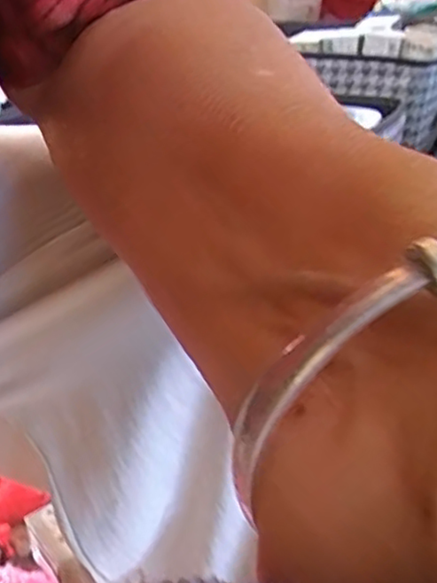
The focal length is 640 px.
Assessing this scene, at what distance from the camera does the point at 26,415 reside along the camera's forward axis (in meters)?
0.277

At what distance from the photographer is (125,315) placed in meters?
0.233

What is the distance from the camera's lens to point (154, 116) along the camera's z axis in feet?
0.547

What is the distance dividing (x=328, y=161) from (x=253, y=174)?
0.016 meters

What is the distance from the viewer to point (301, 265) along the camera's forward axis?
102 mm

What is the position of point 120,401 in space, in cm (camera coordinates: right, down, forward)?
(-3.8, 4.3, 24.3)

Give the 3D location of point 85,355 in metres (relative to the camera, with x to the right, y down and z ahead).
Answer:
(-0.052, 0.025, 0.247)

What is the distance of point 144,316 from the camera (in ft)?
0.750

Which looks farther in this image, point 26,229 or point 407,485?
point 26,229

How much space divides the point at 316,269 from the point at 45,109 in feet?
0.547

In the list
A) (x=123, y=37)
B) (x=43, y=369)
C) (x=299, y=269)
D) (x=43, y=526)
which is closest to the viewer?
(x=299, y=269)

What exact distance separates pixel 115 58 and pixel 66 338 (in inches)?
4.32

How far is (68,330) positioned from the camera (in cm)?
24.7

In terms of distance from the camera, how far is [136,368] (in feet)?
0.778

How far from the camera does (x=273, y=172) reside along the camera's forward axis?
12.4 cm

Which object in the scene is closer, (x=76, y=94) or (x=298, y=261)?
(x=298, y=261)

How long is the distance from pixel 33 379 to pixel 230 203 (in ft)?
0.537

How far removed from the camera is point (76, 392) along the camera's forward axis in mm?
257

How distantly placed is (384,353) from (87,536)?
0.216m

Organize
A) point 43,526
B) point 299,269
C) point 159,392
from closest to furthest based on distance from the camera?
point 299,269 < point 159,392 < point 43,526

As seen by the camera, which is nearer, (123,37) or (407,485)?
(407,485)

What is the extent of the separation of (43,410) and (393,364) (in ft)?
0.716

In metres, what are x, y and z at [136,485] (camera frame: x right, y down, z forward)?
(-0.032, 0.075, 0.245)
